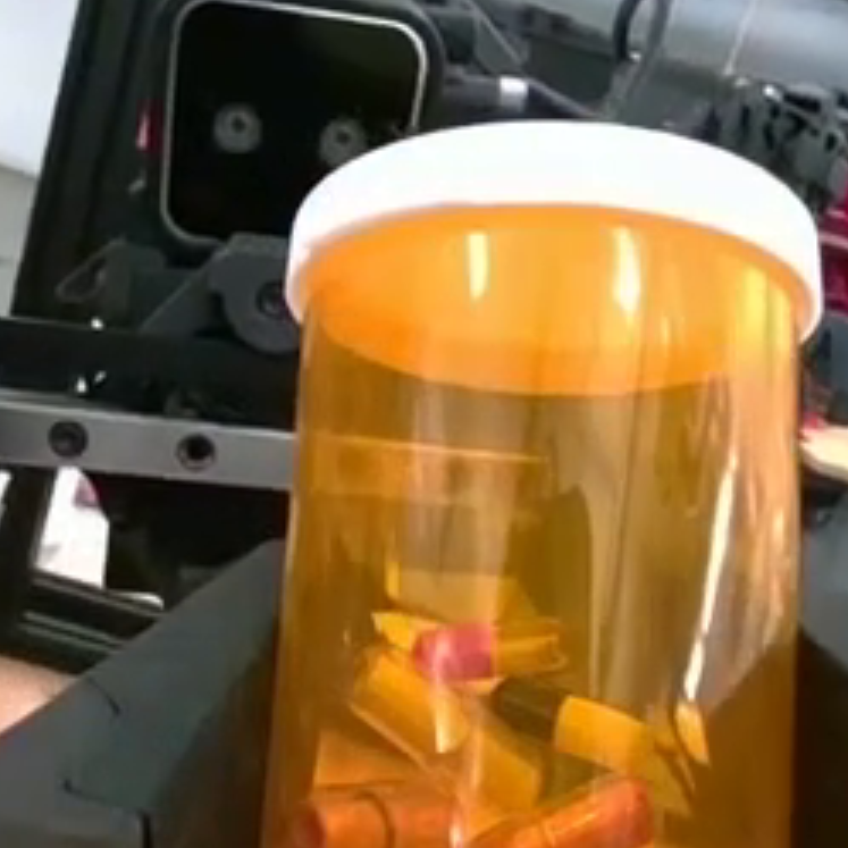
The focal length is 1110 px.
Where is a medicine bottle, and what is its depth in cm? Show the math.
Location: (560, 270)
Edge pixels: (290, 553), (794, 578)
Apparent span = √((794 − 290)² + (578 − 553)²) = 505 px
Physical span ≈ 3.9 cm
Distance from the camera = focal length × physical span ÷ apparent span = 1110 × 3.9 ÷ 505 = 8.6 cm
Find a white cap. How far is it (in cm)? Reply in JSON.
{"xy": [658, 175], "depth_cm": 8.0}
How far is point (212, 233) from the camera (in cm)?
20.1
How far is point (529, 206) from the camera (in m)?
0.081
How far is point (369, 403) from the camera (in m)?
0.085
